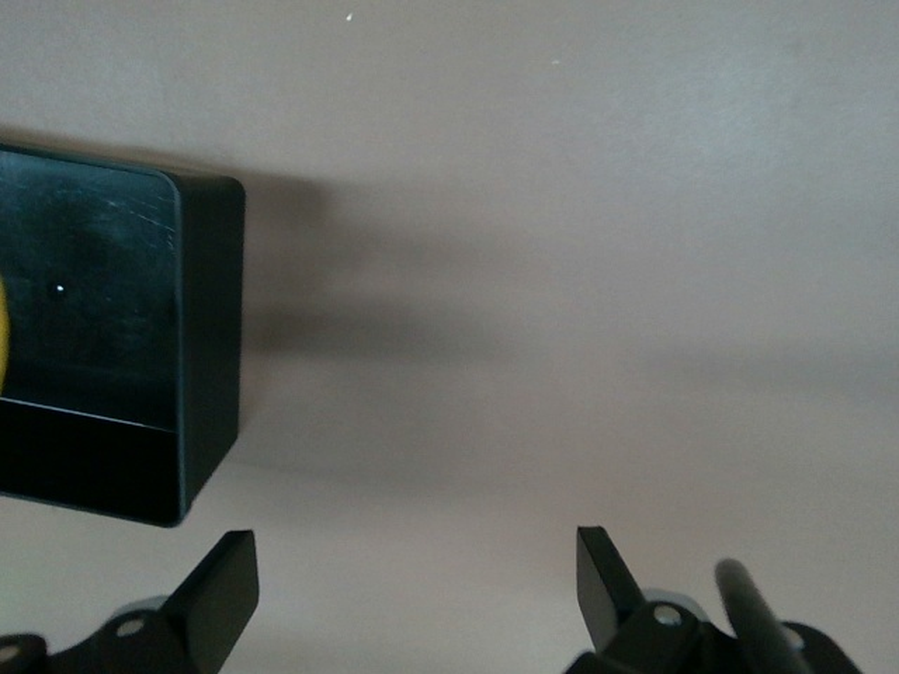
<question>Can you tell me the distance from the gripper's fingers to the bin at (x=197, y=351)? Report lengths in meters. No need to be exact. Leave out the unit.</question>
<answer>0.25</answer>
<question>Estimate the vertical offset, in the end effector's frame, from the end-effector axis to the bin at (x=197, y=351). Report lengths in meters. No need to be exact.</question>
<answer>up by 0.03</answer>
